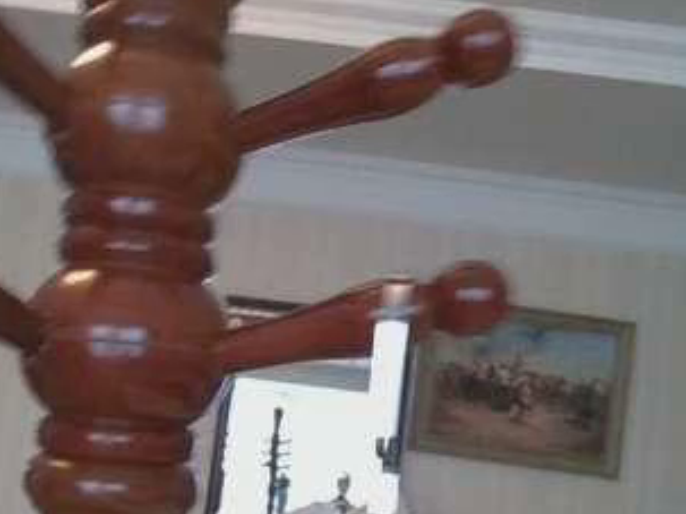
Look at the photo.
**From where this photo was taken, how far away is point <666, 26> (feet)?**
8.7 feet

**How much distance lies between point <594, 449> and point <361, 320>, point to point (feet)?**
10.9 feet

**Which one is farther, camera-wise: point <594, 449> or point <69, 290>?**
point <594, 449>

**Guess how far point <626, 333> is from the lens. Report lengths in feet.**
11.6 feet

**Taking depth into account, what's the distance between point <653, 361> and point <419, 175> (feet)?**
3.8 feet

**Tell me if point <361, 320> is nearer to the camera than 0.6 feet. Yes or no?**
no

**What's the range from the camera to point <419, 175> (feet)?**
11.9 feet

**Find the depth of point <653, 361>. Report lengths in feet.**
11.6 feet

